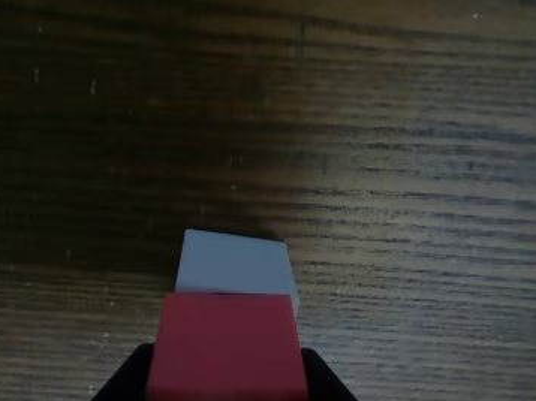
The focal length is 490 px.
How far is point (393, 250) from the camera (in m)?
0.13
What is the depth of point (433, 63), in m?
0.11
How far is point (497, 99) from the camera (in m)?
0.11
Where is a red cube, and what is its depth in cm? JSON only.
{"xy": [225, 382], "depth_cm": 7.8}
